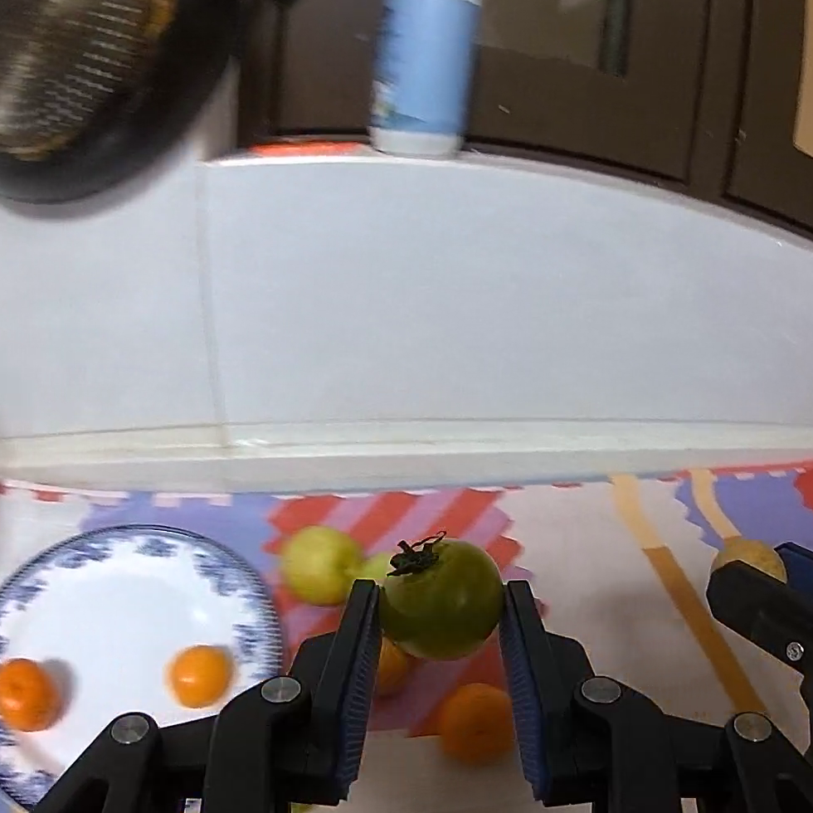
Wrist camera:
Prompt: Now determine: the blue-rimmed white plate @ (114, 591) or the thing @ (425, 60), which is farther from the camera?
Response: The blue-rimmed white plate

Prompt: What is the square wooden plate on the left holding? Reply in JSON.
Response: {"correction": "The plate is round and white with a blue patterned rim, not square and wooden", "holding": "small orange fruits"}

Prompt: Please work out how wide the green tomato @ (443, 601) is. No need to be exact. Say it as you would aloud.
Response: One inch

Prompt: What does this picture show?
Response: A black gripper holds a green tomato above a colourful patterned cloth with fruit and a blue-and-white plate on it, in front of a white wall ledge.

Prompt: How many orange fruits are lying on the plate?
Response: Two orange fruits.

